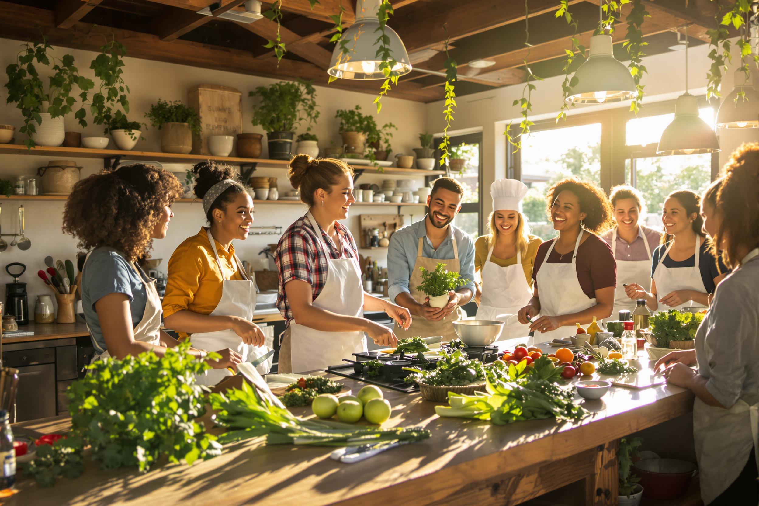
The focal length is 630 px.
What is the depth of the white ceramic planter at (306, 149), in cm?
569.1
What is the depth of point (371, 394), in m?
1.824
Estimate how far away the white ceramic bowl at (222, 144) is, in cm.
518.8
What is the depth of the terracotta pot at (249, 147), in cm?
536.3
